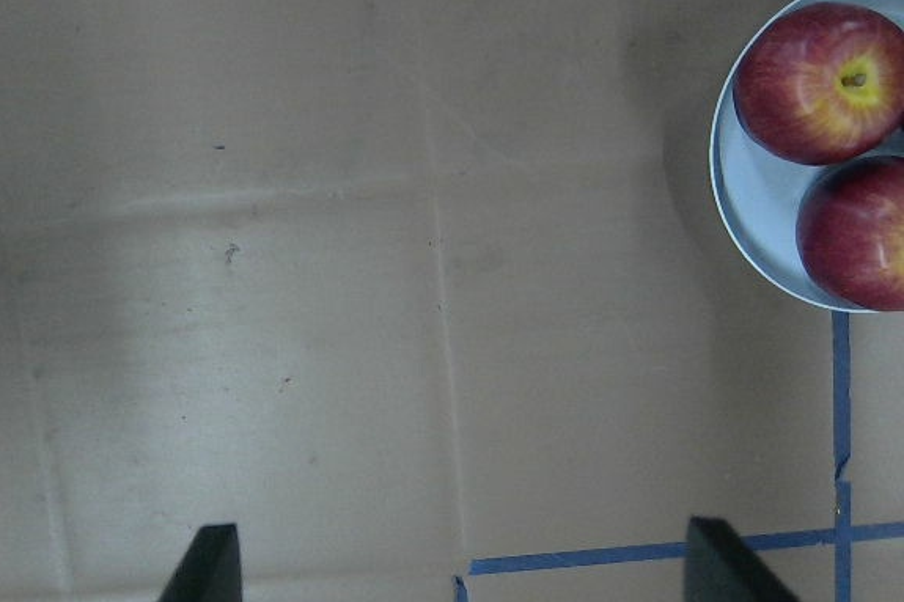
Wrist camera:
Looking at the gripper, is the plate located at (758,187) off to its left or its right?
From what I can see, right.

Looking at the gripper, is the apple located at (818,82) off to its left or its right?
From what I can see, right.

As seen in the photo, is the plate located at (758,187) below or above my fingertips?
The plate located at (758,187) appears above the fingertips in the photo.

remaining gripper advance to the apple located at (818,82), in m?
Roughly 0.195 m ahead of the tips.

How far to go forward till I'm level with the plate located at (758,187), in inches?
Approx. 10.2 in.

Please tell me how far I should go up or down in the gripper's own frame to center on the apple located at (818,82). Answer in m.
Move the gripper 0.129 m up.

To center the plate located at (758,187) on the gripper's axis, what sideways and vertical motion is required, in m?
It's 0.184 m right and 0.082 m up in the gripper's frame.

